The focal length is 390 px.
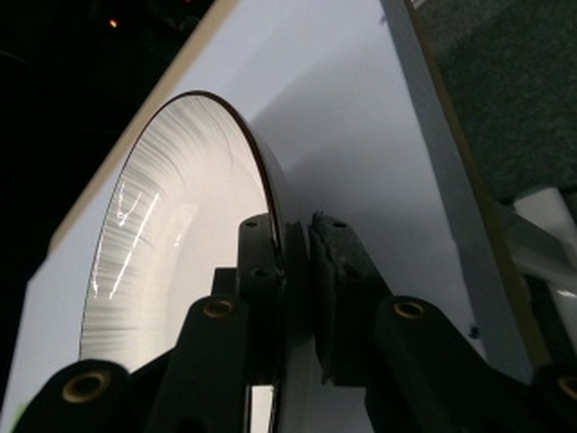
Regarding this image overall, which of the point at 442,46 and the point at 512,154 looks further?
the point at 442,46

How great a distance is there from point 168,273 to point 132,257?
2.2 centimetres

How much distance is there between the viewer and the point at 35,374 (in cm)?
53.8

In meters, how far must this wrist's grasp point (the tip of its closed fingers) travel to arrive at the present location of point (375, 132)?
0.06

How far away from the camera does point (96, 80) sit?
4.548 feet

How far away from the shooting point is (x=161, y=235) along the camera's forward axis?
0.679 ft

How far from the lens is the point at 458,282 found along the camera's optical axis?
0.373ft

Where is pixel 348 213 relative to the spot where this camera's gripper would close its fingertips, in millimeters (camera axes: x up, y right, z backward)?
(7, 24, -37)

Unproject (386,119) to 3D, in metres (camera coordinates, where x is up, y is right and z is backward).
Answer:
(0.035, 0.035, -0.146)

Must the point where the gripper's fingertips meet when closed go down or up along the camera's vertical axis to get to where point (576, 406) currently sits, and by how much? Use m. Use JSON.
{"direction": "down", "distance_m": 0.018}

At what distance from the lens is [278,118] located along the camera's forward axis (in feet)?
0.65

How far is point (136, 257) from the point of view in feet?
0.69

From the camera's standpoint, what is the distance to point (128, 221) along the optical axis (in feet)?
0.68

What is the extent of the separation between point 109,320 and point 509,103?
0.81 meters

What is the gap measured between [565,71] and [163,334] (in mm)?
804

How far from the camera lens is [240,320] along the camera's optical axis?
6.7 centimetres

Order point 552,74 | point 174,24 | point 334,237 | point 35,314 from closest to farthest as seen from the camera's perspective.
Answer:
point 334,237
point 35,314
point 552,74
point 174,24

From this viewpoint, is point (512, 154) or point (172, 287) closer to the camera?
point (172, 287)

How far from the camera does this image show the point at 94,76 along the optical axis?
1.38m

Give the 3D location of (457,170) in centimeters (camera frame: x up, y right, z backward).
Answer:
(1.5, 5.6, -13.6)

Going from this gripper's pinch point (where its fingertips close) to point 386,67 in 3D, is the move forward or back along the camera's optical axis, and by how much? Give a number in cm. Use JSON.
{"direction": "forward", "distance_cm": 3.9}

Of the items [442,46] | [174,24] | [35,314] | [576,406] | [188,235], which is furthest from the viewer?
[174,24]

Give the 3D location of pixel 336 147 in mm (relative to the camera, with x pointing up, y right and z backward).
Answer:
(28, 19, -163)

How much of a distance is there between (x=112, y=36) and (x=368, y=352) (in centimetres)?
162.4

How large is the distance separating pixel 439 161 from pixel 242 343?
0.321 ft

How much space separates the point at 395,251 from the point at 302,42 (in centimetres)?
12.2

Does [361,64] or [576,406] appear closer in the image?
[576,406]
